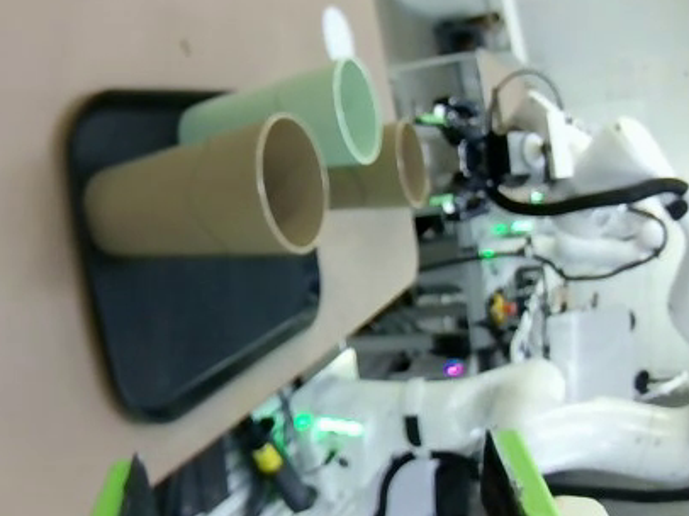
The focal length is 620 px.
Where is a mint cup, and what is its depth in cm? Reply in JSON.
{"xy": [331, 97], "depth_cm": 44.7}
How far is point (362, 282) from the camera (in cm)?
84.9
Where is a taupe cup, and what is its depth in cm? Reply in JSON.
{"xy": [241, 190], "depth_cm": 35.0}
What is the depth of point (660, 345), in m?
3.62
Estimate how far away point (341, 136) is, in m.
0.46
